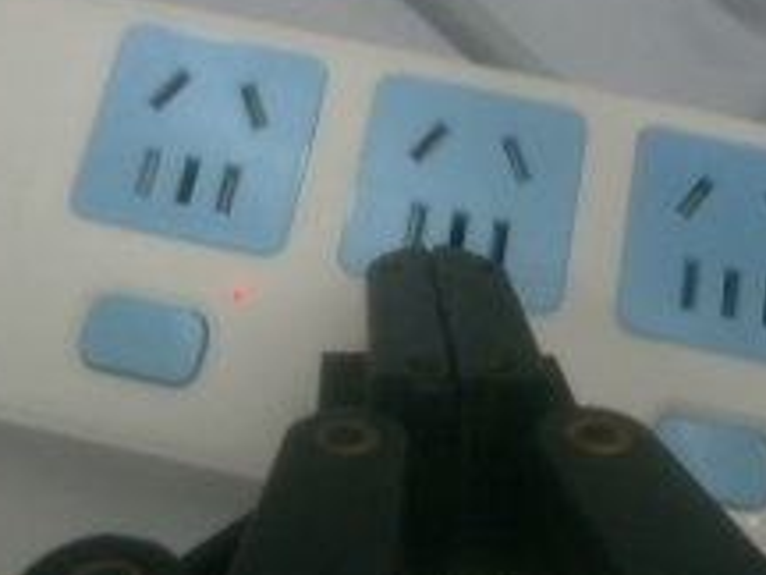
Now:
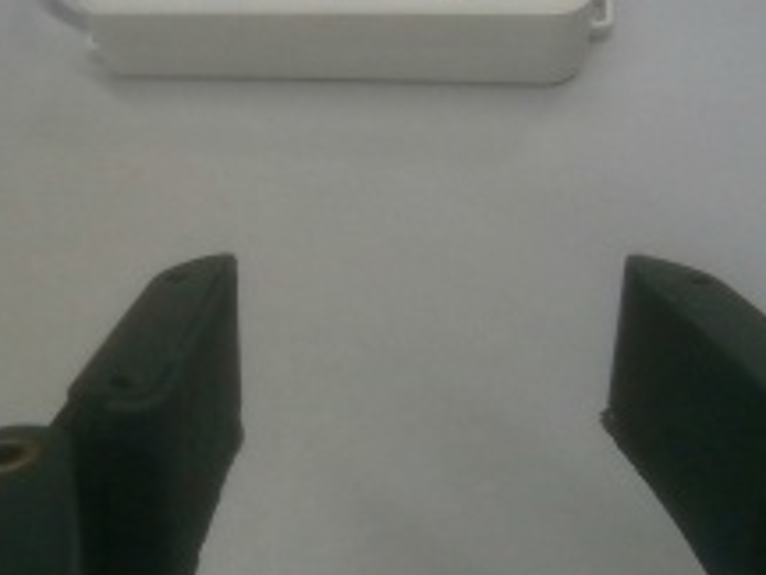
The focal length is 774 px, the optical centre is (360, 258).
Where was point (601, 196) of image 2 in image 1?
out of view
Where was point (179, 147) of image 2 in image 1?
out of view
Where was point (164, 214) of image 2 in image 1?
out of view
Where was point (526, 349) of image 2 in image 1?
out of view
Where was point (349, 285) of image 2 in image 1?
out of view
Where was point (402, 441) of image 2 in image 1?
out of view
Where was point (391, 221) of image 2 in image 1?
out of view
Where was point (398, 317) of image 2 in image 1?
out of view
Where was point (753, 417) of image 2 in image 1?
on the gripper
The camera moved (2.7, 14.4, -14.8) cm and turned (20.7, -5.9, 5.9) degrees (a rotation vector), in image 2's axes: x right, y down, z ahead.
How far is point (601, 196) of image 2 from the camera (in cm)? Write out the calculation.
Match in image 1: out of view, so can't triangulate
Depth by eye ≈ 22.0 cm
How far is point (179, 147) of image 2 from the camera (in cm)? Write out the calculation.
Match in image 1: out of view, so can't triangulate
Depth by eye ≈ 25.1 cm
